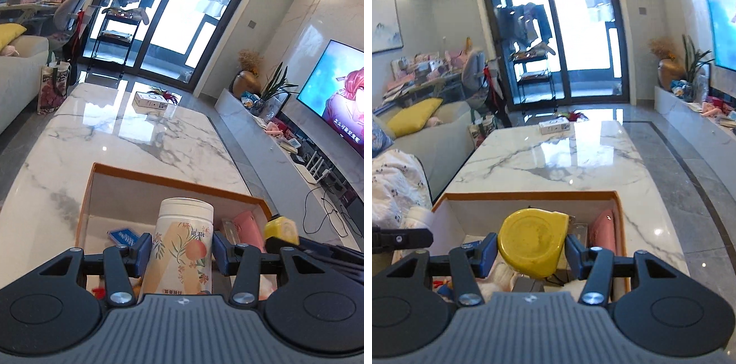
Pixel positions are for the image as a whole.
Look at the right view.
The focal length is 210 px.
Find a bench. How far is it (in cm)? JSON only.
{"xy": [563, 162], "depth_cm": 62.3}
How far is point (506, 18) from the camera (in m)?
2.208
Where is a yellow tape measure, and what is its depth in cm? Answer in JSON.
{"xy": [532, 242], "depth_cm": 13.7}
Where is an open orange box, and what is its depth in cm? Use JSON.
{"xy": [530, 195], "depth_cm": 33.0}
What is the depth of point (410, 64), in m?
1.706
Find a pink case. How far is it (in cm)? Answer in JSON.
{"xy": [602, 231], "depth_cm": 29.2}
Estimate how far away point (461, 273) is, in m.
0.071
